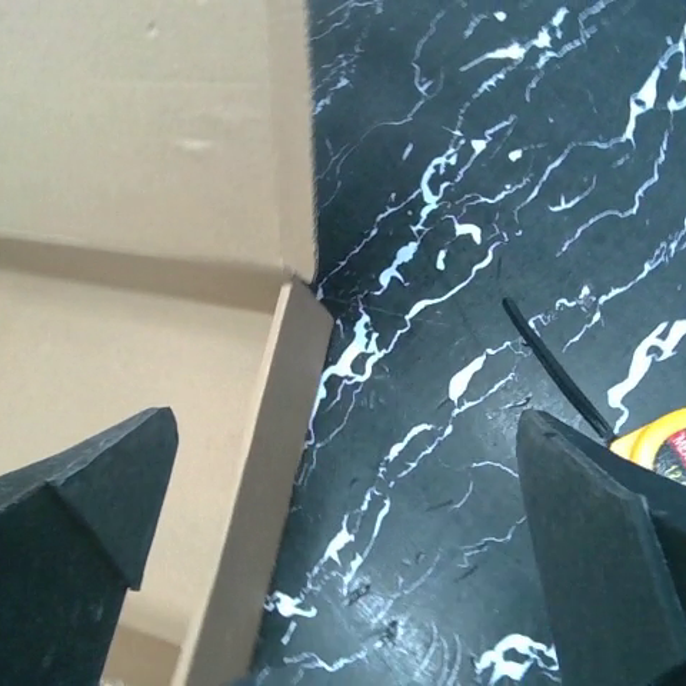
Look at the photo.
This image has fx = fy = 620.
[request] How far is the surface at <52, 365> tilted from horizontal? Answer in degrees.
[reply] 6
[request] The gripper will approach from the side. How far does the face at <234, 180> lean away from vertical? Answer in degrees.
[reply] 51
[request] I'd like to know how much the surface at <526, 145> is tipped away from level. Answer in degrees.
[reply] 0
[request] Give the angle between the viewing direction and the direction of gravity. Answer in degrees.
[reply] 25
